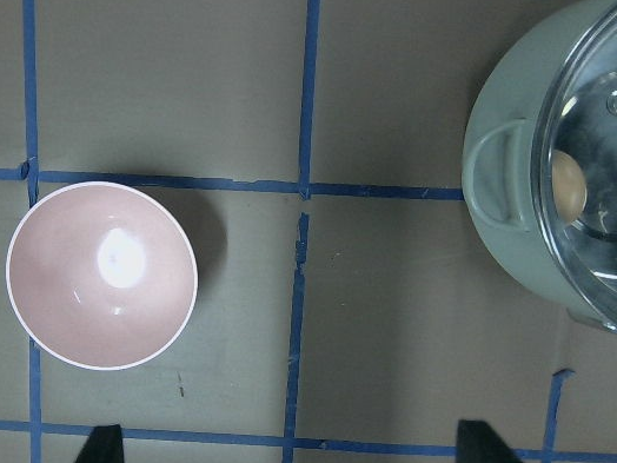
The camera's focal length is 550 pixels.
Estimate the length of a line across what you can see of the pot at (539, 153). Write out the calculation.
Physical size ~ 19.6 cm
Edges: (539, 24), (539, 293)
Size in the image = 293 - 24 = 269 px
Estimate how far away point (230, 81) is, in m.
0.464
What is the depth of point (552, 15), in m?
0.407
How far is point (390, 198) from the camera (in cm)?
47.4
